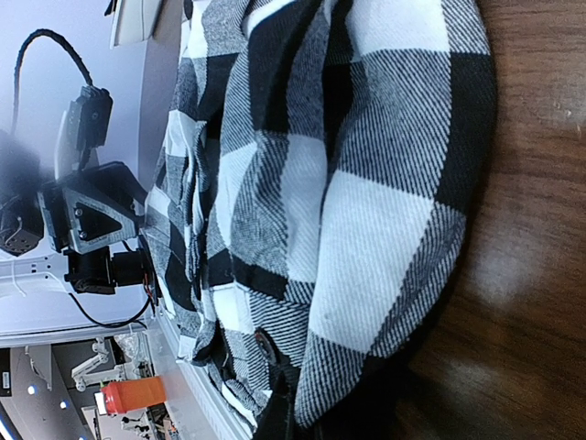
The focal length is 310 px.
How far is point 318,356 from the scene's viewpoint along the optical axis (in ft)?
0.243

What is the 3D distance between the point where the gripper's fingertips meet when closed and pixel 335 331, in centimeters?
3.3

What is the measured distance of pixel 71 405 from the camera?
143.06 inches

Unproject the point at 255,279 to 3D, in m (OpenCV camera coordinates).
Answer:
(-0.014, 0.019, 0.097)

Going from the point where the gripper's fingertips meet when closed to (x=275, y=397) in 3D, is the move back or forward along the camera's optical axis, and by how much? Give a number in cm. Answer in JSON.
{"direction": "back", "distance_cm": 1.9}

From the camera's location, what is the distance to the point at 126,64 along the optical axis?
59.3 cm

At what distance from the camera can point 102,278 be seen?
44.1 cm

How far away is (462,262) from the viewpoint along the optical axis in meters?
0.073

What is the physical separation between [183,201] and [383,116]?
0.496ft

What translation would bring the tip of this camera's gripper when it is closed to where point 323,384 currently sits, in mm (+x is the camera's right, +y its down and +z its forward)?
(5, -12, -21)

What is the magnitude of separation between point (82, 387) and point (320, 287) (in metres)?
1.512

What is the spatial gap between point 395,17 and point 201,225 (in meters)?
0.136

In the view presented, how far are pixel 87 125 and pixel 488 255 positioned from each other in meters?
0.288

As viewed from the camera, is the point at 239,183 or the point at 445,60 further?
the point at 239,183

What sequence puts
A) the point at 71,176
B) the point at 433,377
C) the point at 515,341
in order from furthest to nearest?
1. the point at 71,176
2. the point at 433,377
3. the point at 515,341

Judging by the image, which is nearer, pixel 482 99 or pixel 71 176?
pixel 482 99

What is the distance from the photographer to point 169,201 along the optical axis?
220 millimetres

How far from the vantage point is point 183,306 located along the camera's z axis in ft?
0.733

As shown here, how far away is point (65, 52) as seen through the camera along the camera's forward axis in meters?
0.497

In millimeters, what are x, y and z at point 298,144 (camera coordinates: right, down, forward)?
(0, -21, 86)

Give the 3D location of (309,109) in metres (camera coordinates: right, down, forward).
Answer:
(0.004, -0.031, 0.084)

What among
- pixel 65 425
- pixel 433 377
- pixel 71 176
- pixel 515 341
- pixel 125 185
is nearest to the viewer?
pixel 515 341

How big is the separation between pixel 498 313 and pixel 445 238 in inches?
1.00

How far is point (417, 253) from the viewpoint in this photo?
0.068m

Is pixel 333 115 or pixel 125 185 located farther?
pixel 125 185

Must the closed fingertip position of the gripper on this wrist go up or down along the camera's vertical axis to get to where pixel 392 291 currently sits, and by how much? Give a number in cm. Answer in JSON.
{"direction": "up", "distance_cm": 3.7}

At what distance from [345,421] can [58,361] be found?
608.9cm
